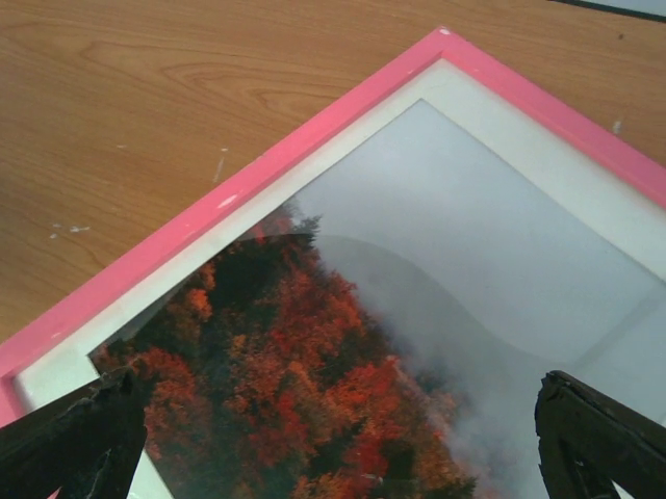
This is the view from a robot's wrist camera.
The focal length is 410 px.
Query: Is the spot at pixel column 136, row 202 farther from the camera than the spot at pixel column 570, row 296?
A) No B) Yes
Result: B
Query: Estimate the depth separation of the spot at pixel column 274, row 381 relative to the spot at pixel column 617, row 408.
A) 175 millimetres B) 321 millimetres
Result: A
Query: what is distance of the spot at pixel column 253, row 22 to the camera
A) 388 millimetres B) 825 millimetres
Result: A
Query: Need depth of the spot at pixel column 151, row 447 from the camera.
A) 74 millimetres B) 41 millimetres C) 236 millimetres D) 132 millimetres
Result: C
Query: Tell me how far into the scene the spot at pixel column 442, row 75 sits, measured from the camera.
A) 1511 millimetres B) 711 millimetres C) 157 millimetres D) 334 millimetres
Result: D
